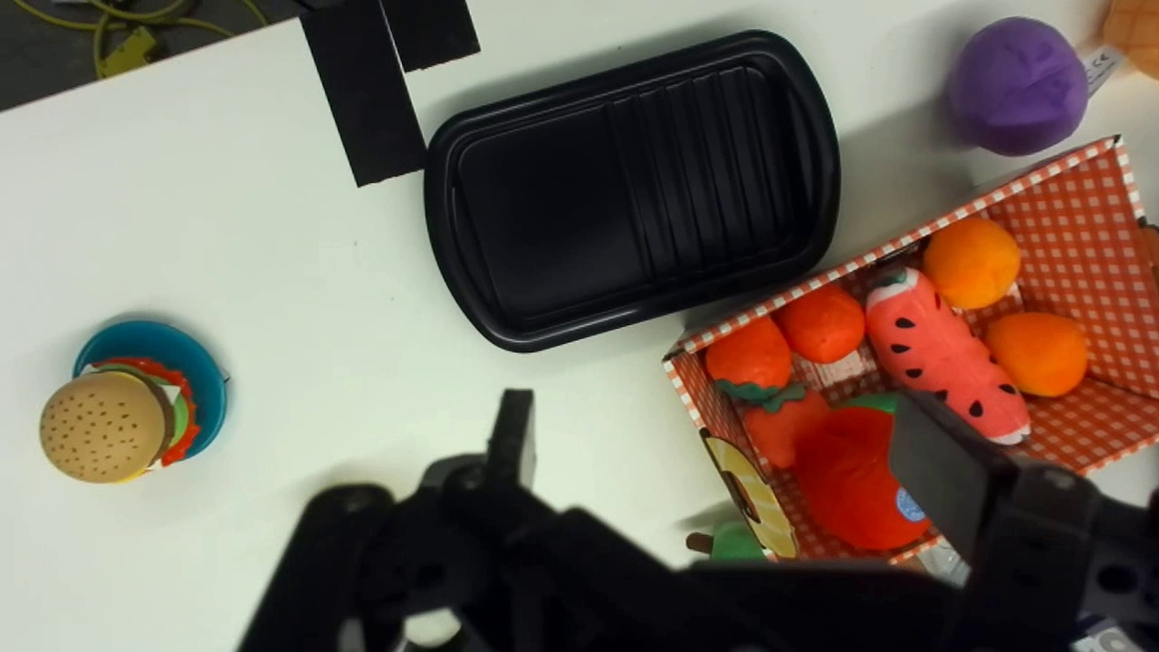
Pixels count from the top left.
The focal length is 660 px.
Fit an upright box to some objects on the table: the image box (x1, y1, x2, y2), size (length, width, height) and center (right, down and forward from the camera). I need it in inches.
1. purple plush toy: [948, 17, 1087, 156]; [3.0, 2.1, 2.6]; [10.2, -5.7, 16.0] in
2. black plastic tray: [425, 32, 839, 351]; [10.0, 6.1, 1.1]; [1.4, -3.3, 16.9] in

